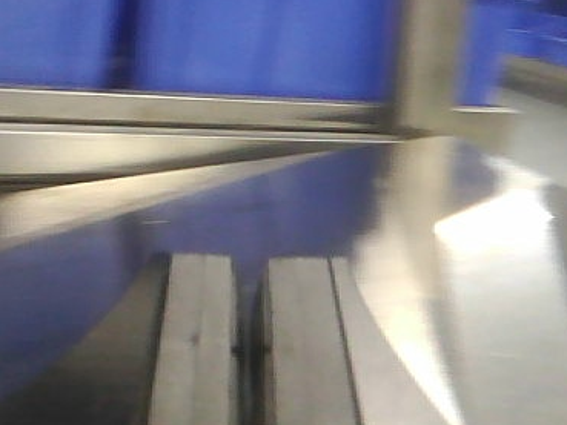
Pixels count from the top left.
What is the distance between the camera and the spot at pixel (x=122, y=321)? Give it in inches. Number only. 4
camera to the spot at pixel (x=380, y=299) distance pls
Give it in inches. Number only. 19
How far does the spot at pixel (x=119, y=95) lie from the point of view of this shot? Give it in inches. Number only. 28
I need to know if the spot at pixel (x=372, y=283) is closer than 29 inches to the camera. yes
Need depth of the spot at pixel (x=426, y=82) from the camera. Give it in inches. Number only. 32
